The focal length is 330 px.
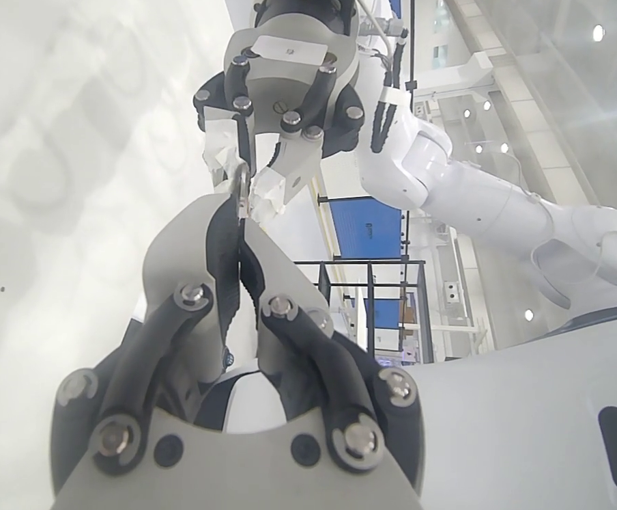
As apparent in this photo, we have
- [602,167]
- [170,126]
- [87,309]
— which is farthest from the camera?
[602,167]

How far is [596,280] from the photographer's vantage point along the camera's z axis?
45.3 cm

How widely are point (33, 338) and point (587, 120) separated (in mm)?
6239

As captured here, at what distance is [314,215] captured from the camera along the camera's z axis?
4328mm

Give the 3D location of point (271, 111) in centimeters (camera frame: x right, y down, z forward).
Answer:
(-2.0, -7.9, 17.5)

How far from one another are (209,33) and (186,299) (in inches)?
18.55

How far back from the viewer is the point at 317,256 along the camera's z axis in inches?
171.61

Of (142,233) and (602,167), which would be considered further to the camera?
(602,167)

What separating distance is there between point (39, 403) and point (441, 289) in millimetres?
6029

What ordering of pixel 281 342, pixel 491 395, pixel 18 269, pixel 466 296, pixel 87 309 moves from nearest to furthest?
pixel 281 342 → pixel 18 269 → pixel 87 309 → pixel 491 395 → pixel 466 296

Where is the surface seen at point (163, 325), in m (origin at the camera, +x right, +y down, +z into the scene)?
(-0.035, 0.018, 0.077)

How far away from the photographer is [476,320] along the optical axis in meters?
5.528

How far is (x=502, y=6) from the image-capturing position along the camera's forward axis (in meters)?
5.257

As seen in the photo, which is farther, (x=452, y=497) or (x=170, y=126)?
(x=452, y=497)

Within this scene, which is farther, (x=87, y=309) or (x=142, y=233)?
(x=142, y=233)

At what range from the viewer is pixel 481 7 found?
550.5 centimetres

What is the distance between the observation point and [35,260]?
0.178m

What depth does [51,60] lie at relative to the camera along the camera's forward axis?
6.97 inches

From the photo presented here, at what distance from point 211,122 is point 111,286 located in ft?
0.582

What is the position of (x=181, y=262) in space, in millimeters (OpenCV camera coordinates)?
(-37, 3, 94)

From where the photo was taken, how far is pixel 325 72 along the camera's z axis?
0.151 m

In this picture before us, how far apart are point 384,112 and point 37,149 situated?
0.241 m

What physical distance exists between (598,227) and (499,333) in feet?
18.201
